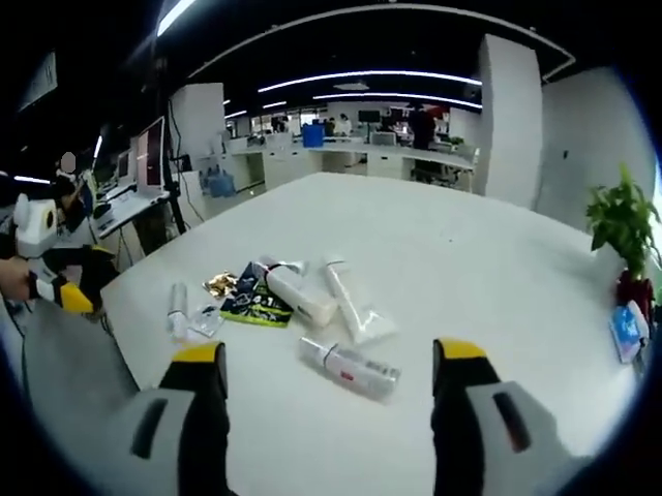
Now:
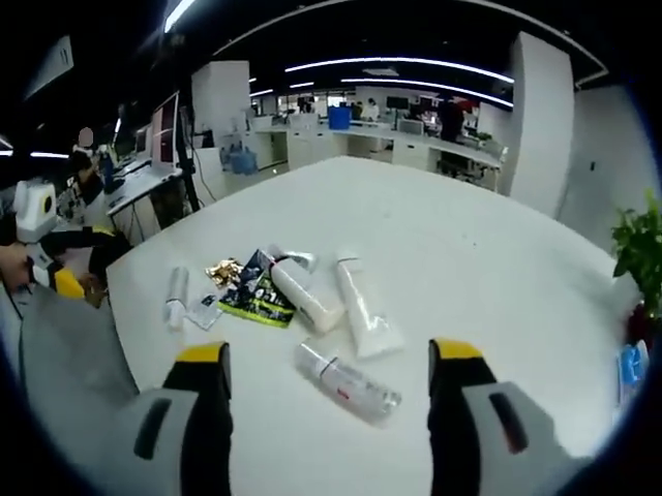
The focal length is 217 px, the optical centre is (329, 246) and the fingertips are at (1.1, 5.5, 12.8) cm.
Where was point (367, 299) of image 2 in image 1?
[357, 294]
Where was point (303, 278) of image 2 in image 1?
[297, 281]
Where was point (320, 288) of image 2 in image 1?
[312, 289]
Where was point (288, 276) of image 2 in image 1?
[283, 281]
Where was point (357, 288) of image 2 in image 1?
[344, 286]
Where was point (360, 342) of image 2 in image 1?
[355, 332]
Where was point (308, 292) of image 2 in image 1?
[303, 293]
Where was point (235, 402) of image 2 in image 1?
[231, 401]
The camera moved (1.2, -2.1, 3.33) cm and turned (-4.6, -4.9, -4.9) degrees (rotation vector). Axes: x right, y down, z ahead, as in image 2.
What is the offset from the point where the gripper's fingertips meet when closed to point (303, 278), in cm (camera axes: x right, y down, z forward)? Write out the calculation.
In image 1: (297, 281)
Lens distortion: small
Without the rotation = (297, 281) rotated by (4.6, 4.9, 4.9) degrees = (314, 261)
Shift in y = 261 - 278 = -17 px
Pixels from centre = 261 - 246 = 15 px
Depth = (focal length * move down - pixels from centre * move ahead) / shift = (217 * (-2.1) - 15 * 3.33) / (-17) = (-455.7 - 49.95) / (-17) = -505.65 / (-17) = 29.7 cm
Right of the camera = (x - centre x) * depth / focal length = (303 - 329) * 29.7 / 217 = -3.6 cm
Down from the camera = (y - centre y) * depth / focal length = (278 - 246) * 29.7 / 217 = 4.4 cm
From the fingertips = (right, down, depth) - fingertips = (-3.6, 4.4, 29.7) - (1.1, 5.5, 12.8) = (-4.7, -1.1, 16.9) cm
Between the fingers? no
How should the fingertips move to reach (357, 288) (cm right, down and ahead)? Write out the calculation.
In image 1: (344, 286)
Lens distortion: too large to triangulate
Estimated depth ≈ 29.2 cm
Right of the camera ≈ 3.9 cm
Down from the camera ≈ 5.8 cm
From the fingertips = (right, down, depth) - fingertips = (3.9, 5.8, 29.2) - (1.1, 5.5, 12.8) = (2.8, 0.3, 16.4) cm
Between the fingers? no
